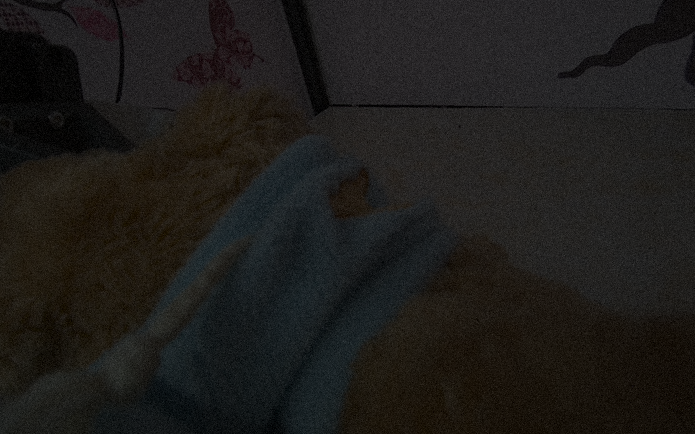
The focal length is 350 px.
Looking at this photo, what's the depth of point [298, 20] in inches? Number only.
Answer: 28.4
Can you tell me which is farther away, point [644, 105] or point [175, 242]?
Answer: point [644, 105]
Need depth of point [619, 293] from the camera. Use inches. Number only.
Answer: 10.2
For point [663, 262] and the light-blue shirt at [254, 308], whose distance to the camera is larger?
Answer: point [663, 262]
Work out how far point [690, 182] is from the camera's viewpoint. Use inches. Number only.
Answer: 13.0
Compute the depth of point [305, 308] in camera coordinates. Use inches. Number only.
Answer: 2.9
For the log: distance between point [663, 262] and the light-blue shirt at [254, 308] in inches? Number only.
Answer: 12.2
